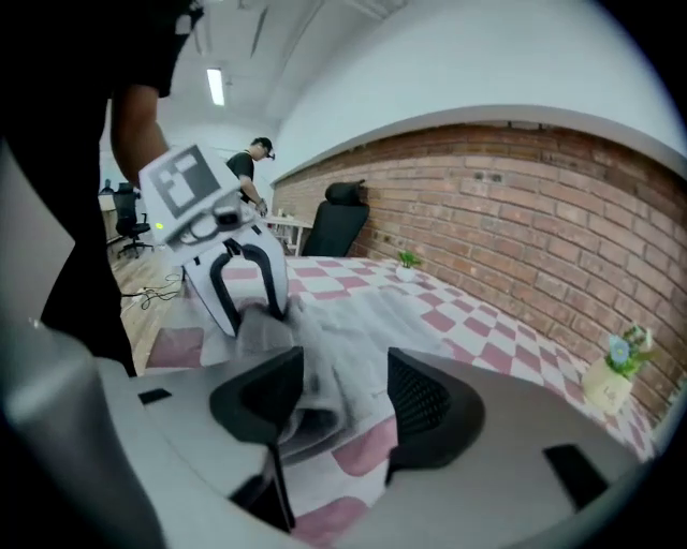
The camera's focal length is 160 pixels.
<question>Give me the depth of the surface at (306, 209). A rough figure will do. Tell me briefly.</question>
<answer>That's 6 ft.</answer>
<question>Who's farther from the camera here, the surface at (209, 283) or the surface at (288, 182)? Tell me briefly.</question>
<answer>The surface at (288, 182) is further away.</answer>
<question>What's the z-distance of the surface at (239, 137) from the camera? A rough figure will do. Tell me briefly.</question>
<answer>The camera is 9 ft from the surface at (239, 137).</answer>
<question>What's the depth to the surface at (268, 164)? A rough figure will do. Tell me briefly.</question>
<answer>It's 11 ft away.</answer>
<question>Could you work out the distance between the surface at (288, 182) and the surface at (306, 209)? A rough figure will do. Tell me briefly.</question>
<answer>4 ft</answer>
